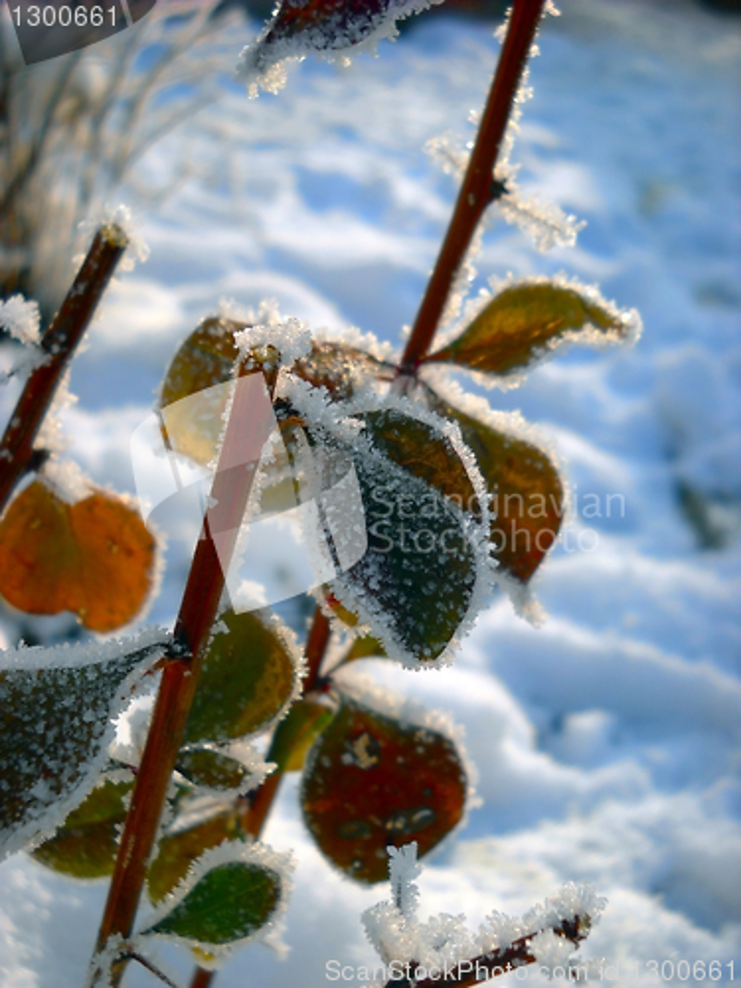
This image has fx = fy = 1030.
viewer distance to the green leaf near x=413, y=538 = 0.095 metres
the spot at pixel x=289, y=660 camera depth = 0.133 metres
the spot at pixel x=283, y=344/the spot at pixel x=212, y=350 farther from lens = the spot at pixel x=212, y=350
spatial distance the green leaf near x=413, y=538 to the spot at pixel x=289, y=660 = 0.044 metres
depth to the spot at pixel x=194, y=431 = 0.137 metres
